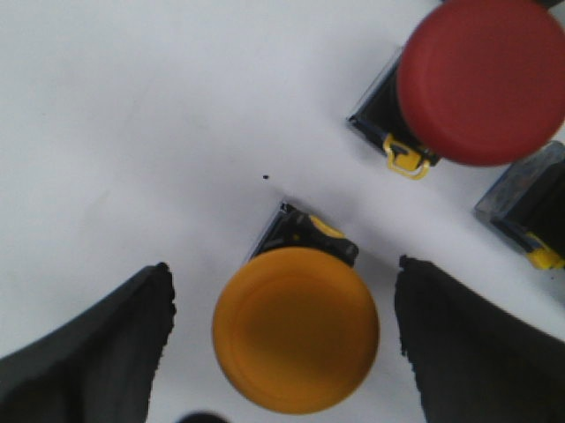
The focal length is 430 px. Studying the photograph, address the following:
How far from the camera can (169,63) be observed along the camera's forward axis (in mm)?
166

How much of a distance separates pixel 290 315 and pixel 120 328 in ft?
0.117

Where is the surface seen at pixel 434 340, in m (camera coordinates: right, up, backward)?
(0.035, -0.034, -0.099)

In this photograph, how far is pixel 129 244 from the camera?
0.565ft

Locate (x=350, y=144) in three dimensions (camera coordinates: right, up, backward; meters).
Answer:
(0.026, 0.018, -0.169)

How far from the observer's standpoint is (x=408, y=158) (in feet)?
0.440

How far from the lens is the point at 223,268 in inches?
6.81

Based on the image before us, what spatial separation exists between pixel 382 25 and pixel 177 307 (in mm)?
136

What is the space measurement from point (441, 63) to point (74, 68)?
13.7 centimetres

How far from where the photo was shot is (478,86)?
0.093m

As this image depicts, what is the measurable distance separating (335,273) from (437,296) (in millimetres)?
24

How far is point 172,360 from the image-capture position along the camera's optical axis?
176mm

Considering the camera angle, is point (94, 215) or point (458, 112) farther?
point (94, 215)

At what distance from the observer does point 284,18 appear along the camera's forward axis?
0.541 ft

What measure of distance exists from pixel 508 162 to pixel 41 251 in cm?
16.7

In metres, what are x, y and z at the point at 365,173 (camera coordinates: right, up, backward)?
(0.032, 0.007, -0.170)

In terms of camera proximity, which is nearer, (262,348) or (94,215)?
(262,348)

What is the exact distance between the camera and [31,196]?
0.560ft

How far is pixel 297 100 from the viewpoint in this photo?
0.167 m

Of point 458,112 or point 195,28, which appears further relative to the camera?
point 195,28

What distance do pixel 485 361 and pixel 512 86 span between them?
5.6 cm
